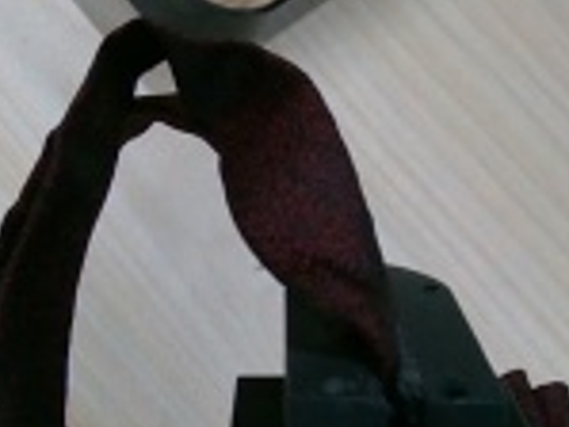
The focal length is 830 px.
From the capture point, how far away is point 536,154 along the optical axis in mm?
277

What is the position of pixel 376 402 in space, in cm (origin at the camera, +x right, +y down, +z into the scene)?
(0.9, 1.9, 8.0)

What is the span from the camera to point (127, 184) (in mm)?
228

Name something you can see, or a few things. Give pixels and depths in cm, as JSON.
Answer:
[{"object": "strap", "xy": [292, 177], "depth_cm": 9.2}]

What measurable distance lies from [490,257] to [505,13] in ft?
0.296

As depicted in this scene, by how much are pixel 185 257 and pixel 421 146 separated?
0.282ft

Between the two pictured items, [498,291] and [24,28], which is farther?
[498,291]

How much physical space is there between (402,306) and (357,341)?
1.3 cm

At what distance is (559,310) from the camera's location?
10.26 inches

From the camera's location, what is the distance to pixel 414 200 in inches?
10.08

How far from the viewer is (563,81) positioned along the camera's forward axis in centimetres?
29.1

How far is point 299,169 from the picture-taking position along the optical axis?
9.2 centimetres

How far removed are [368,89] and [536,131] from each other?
61mm

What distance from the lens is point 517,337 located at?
0.828ft

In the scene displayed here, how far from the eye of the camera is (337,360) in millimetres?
88

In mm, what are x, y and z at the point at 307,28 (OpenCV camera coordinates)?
(7, -57, 264)
